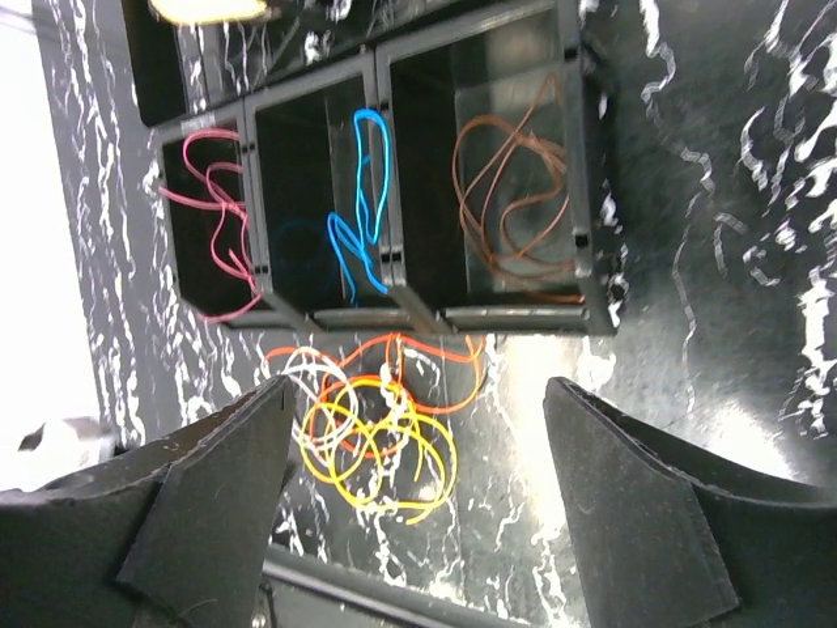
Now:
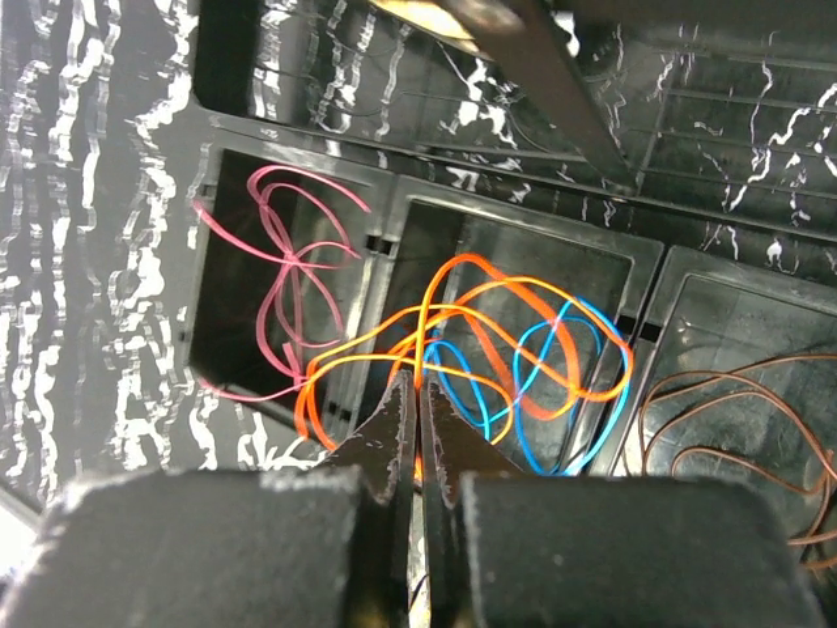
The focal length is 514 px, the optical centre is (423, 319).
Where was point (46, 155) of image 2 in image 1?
[99, 237]
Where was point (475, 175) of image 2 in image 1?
hidden
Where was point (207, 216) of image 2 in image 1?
[164, 190]
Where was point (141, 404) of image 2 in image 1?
[191, 385]
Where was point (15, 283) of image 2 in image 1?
[101, 339]
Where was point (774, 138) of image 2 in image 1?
out of view
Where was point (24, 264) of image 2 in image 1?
[103, 322]
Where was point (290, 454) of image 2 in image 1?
[286, 367]
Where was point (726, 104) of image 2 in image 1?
out of view
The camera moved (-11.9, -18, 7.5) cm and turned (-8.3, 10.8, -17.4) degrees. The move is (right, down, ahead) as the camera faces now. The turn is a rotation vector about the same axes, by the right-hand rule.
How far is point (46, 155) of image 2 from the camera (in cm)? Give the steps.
Match in image 1: (99, 237)
Lens distortion: small
Without the rotation = (99, 237) rotated by (8.3, -10.8, 17.4) degrees = (-15, 8)
Shift in y = 8 - 155 = -147 px
Pixels from centre = 8 - 319 = -311 px
Depth = (focal length * move down - pixels from centre * move ahead) / shift = (514 * (-18) - (-311) * 7.5) / (-147) = (-9252 - (-2332.5)) / (-147) = -6919.5 / (-147) = 47.1 cm
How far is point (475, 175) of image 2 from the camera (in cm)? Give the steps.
Match in image 1: hidden, so can't triangulate
Depth by eye: about 30.1 cm
